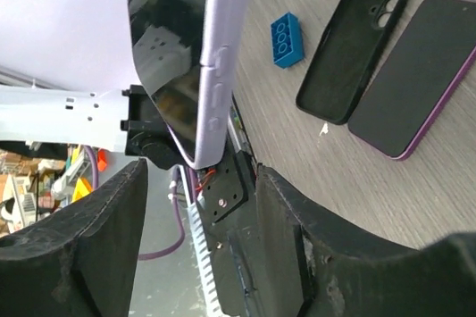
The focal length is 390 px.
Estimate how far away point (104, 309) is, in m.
0.09
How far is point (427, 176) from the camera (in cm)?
31.7
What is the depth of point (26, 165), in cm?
305.8
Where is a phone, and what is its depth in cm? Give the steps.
Pixel: (451, 27)
Endpoints: (373, 146), (467, 1)
Span in pixels = √((467 - 373)² + (146 - 1)²) = 173 px
True span ≈ 14.6 cm
Depth = focal length · true span / span in pixels = 390 · 14.6 / 173 = 32.9 cm
